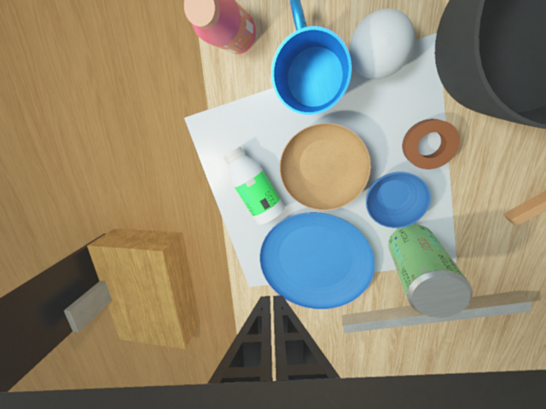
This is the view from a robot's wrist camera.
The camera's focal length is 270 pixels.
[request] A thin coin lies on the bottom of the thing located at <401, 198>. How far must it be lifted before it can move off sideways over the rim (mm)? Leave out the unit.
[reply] 27
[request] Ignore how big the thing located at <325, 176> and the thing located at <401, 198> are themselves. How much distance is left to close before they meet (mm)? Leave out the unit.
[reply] 7
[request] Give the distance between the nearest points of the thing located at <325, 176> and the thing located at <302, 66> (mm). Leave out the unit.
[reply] 17
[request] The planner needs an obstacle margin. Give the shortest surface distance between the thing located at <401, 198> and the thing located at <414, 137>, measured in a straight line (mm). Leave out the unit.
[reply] 11
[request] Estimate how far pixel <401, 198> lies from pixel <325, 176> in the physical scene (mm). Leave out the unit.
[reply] 111
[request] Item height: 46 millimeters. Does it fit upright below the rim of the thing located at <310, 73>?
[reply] Yep.
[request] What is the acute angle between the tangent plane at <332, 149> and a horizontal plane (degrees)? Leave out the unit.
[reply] 0
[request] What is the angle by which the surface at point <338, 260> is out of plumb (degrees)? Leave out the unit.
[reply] 90
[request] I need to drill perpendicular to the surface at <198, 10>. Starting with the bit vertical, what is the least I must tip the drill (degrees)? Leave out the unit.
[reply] 0
